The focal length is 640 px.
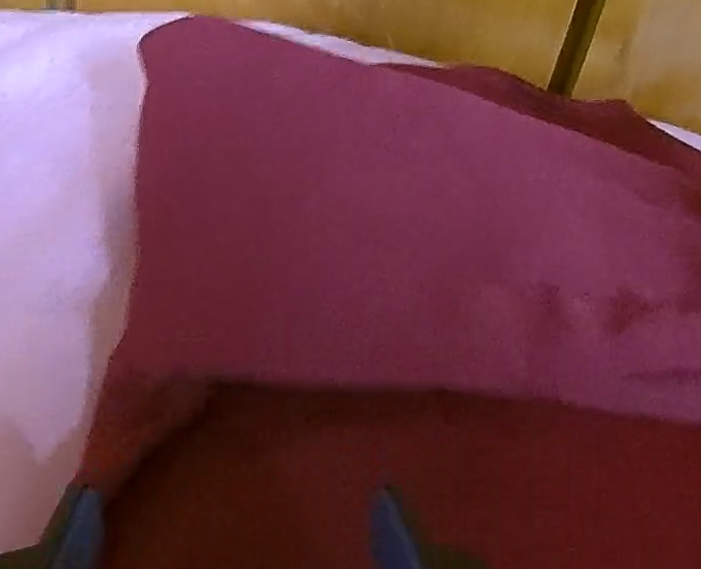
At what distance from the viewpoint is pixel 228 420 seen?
17.3cm

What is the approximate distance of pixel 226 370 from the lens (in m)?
0.177

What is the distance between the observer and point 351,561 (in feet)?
0.501

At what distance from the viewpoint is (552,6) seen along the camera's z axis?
0.437m

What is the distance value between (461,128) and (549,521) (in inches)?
5.93

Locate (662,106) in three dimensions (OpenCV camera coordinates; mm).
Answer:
(276, -156, 489)

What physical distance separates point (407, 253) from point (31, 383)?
0.134 m

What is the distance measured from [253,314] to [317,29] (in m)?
0.334

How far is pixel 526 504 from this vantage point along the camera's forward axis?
17.0 cm

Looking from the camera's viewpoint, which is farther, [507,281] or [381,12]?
[381,12]

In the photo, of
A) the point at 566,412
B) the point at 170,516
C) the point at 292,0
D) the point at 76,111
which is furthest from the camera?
the point at 292,0

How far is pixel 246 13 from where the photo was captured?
17.41 inches

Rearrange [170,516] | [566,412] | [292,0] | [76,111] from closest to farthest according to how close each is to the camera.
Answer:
1. [170,516]
2. [566,412]
3. [76,111]
4. [292,0]

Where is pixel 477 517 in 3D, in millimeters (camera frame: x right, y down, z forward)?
(37, 63, 165)

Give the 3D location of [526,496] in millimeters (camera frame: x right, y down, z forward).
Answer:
(53, 60, 171)

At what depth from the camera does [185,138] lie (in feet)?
0.742

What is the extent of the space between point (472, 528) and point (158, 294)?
0.384 feet

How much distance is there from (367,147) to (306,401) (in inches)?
3.86

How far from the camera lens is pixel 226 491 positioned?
159 mm

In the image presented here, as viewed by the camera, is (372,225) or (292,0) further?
(292,0)

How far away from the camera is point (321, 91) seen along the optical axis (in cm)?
24.4

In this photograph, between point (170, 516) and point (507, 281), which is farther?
point (507, 281)

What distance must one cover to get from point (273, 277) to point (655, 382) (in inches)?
5.32
